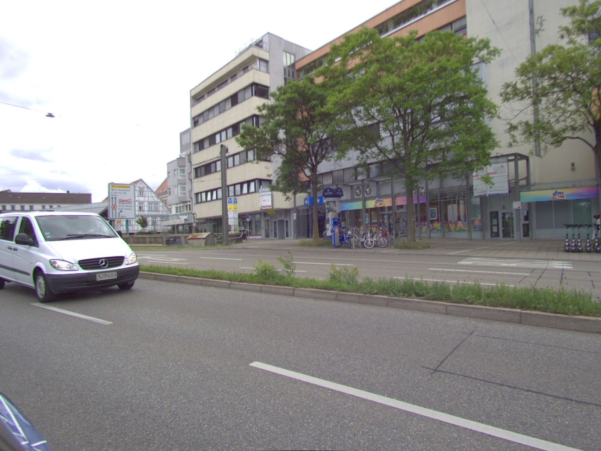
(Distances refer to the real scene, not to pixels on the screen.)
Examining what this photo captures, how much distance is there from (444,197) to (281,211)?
1891cm

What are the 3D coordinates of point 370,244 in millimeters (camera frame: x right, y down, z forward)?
(4268, 1122, 22611)

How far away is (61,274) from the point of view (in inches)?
314

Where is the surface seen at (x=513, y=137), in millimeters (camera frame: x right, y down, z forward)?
(13919, -5594, 24277)

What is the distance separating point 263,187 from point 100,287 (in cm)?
3770

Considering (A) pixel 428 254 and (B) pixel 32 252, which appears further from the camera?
(A) pixel 428 254

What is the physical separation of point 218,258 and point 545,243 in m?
20.1

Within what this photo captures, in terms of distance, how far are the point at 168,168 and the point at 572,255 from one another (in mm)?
63822

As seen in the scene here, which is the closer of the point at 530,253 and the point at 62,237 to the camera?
the point at 62,237

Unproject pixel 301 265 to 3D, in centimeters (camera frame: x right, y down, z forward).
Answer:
(4, 160, 1525)

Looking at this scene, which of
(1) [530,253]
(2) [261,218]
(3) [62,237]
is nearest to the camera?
(3) [62,237]

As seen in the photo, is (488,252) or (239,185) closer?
(488,252)

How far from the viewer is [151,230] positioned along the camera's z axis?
245 ft

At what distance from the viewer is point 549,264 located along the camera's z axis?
1478cm

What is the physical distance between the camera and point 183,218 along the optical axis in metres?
62.3

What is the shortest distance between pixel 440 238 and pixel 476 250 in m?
11.6

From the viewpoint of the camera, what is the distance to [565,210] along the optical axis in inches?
1013

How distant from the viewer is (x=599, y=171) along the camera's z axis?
22560mm

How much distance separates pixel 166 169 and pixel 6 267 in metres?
63.4

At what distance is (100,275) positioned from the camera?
862 cm

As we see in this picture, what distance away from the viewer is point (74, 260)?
8.20 metres

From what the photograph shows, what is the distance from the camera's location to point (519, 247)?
20974mm

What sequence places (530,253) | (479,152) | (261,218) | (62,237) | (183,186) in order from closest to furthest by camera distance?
1. (62,237)
2. (530,253)
3. (479,152)
4. (261,218)
5. (183,186)
